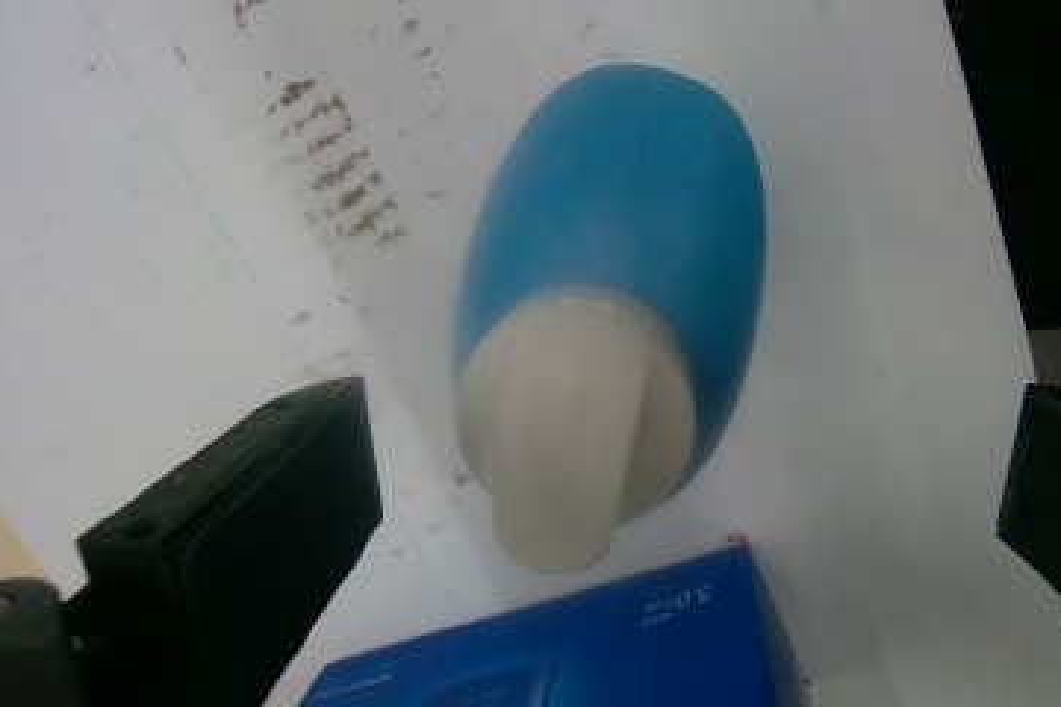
Who's closer to the camera, the box seen at <670, 637> or the white cap?
white cap
Quick one: is the white cap under 0.8 inches wide?
no
Work out how far the blue bottle seen at <611, 293> is from the camera's viewpoint. Measure in inches. Leave out the unit.
3.5
